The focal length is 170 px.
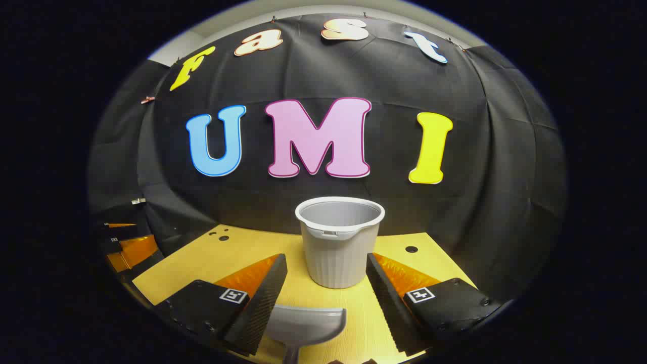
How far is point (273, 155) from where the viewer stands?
531 millimetres

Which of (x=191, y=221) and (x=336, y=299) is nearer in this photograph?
(x=336, y=299)

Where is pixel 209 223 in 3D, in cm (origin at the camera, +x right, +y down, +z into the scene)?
(-60.6, 22.0, 67.1)

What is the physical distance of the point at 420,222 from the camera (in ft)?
1.86

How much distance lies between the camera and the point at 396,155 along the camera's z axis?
0.49 meters

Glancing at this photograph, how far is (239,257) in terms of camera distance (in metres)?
0.47

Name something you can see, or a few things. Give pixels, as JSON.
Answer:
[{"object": "dustpan", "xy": [305, 324]}]

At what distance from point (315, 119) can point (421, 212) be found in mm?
550

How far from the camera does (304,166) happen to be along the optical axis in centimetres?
53.0

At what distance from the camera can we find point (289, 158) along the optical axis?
525 millimetres

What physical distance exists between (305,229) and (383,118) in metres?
0.44

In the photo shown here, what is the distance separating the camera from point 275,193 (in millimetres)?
579

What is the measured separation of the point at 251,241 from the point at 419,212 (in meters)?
0.69

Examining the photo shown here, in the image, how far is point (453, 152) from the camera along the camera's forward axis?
1.511ft

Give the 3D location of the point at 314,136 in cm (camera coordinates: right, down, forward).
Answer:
(-3.4, -17.8, 49.5)

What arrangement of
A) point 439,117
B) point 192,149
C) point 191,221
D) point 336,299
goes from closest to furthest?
1. point 336,299
2. point 439,117
3. point 192,149
4. point 191,221

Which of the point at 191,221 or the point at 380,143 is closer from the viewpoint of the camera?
the point at 380,143

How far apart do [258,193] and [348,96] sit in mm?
509
